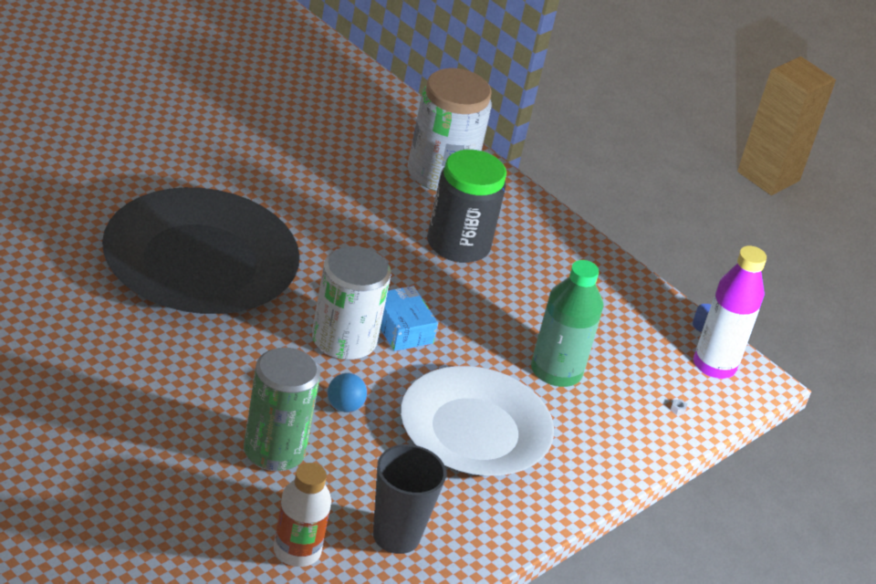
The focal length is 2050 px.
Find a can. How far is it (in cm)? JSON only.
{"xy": [350, 302], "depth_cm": 222.7}
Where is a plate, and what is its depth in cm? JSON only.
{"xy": [477, 420], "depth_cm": 224.3}
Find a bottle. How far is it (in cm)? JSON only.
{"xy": [303, 516], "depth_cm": 199.7}
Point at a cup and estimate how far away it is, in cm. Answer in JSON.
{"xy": [405, 495], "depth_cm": 201.0}
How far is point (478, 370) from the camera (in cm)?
228.4
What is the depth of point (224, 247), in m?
2.392
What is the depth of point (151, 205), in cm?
240.7
